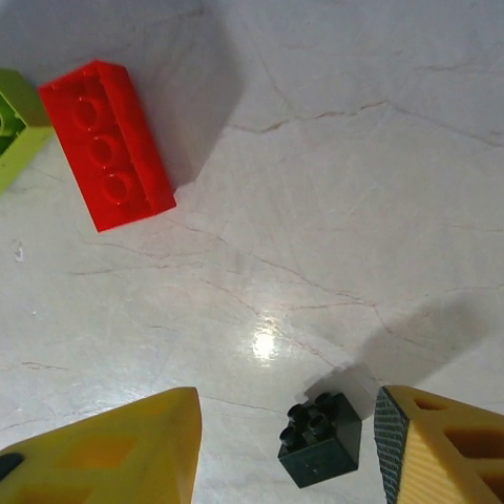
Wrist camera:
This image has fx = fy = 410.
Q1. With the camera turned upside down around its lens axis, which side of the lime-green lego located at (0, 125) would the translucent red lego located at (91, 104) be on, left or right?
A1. Left

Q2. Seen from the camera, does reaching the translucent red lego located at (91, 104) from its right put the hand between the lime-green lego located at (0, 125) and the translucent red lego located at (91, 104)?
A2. No

